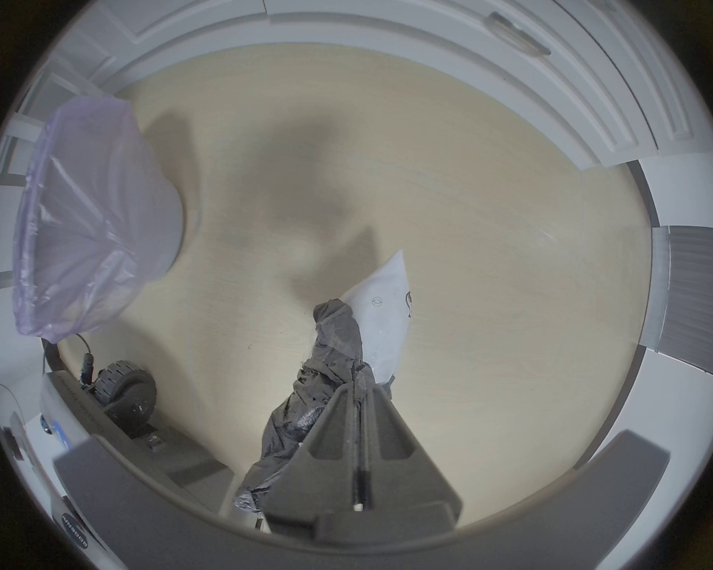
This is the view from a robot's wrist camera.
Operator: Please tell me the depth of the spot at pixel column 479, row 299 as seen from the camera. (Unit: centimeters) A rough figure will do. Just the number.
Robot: 28
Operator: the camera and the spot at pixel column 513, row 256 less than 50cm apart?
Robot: Yes
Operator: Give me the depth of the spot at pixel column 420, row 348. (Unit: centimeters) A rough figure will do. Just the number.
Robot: 28
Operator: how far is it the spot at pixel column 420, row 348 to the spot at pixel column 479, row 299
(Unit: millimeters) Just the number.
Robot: 123
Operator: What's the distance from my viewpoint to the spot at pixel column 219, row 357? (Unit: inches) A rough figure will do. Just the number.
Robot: 10
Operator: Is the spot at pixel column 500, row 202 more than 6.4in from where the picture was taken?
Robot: Yes
